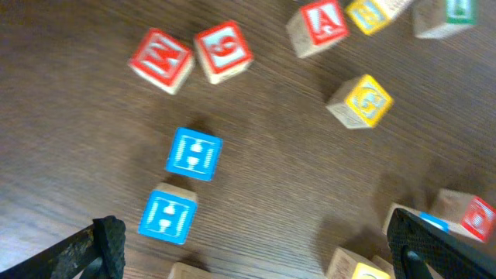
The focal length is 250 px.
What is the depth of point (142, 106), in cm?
19.1
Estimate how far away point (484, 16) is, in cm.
25.3
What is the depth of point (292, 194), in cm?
21.4
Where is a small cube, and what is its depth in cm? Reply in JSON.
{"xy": [169, 212], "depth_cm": 16.6}
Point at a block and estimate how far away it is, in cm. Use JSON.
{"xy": [163, 60], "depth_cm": 16.5}
